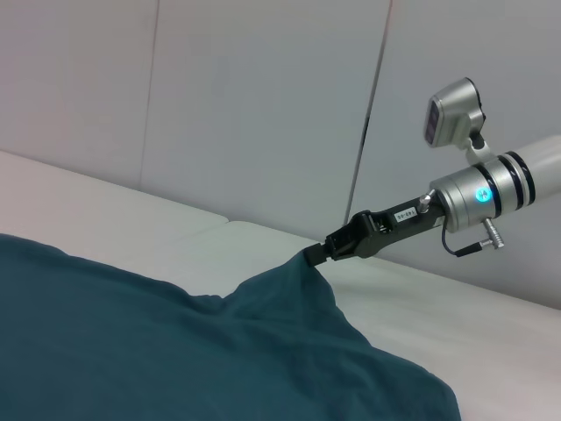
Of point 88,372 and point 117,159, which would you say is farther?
point 117,159

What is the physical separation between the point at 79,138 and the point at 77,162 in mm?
47

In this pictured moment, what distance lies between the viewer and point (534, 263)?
76.3 cm

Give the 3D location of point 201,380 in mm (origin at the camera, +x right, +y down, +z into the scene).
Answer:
(-56, 126, 406)

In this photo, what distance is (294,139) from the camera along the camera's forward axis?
856mm

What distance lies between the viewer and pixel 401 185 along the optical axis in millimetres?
809

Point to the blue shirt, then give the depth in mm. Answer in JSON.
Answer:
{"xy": [176, 350], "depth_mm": 439}

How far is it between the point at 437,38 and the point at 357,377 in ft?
1.723

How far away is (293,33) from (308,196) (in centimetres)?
25.4

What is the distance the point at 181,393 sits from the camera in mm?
385

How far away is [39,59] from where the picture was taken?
1.005 meters

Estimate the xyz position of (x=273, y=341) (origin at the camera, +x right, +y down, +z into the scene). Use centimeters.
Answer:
(-0.2, 11.1, 46.3)

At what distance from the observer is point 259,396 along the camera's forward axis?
39.8 cm

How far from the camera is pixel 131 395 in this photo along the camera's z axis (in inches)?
14.78

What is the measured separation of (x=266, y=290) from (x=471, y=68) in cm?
44.2

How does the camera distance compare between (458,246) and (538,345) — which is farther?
(458,246)

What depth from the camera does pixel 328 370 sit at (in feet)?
1.431

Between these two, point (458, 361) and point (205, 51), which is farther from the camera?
point (205, 51)
